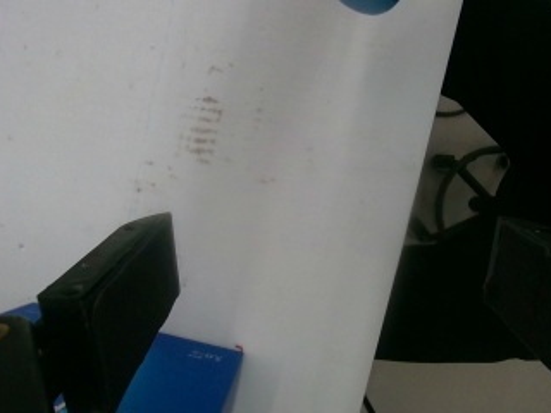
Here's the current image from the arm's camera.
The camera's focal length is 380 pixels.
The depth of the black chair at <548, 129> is 44.8 cm.
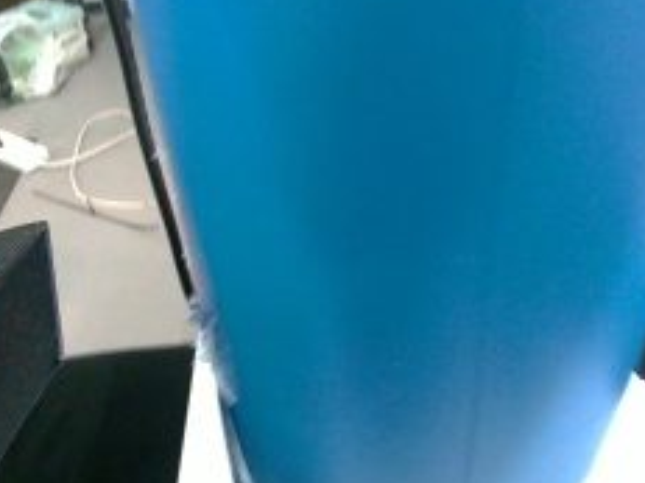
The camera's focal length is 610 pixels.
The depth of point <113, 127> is 188.4 cm.
